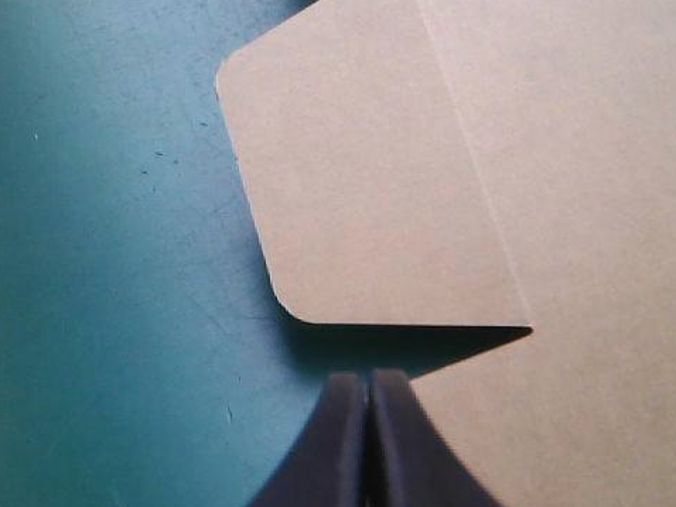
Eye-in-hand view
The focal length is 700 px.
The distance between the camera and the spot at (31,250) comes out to 0.337 meters.
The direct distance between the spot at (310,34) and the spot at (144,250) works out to 0.129 meters.
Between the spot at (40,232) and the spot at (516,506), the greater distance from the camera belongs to the spot at (40,232).
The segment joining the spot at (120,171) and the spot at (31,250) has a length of 0.058 meters.
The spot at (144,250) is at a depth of 0.339 meters.
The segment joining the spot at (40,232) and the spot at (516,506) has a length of 0.247 meters.
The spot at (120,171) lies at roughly 0.361 meters from the camera.
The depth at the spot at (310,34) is 0.303 meters.
